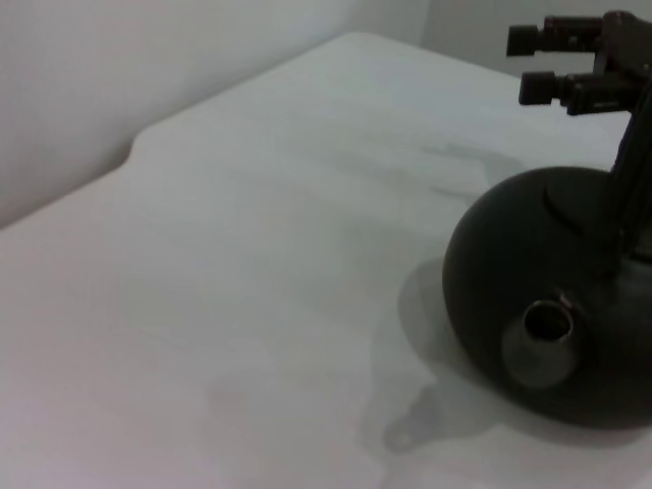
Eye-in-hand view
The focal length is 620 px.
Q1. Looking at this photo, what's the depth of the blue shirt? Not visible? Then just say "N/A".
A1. N/A

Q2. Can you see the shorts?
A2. No

Q3. Find the pot and give the pixel. Not visible? Then just say "N/A".
A3. (530, 255)

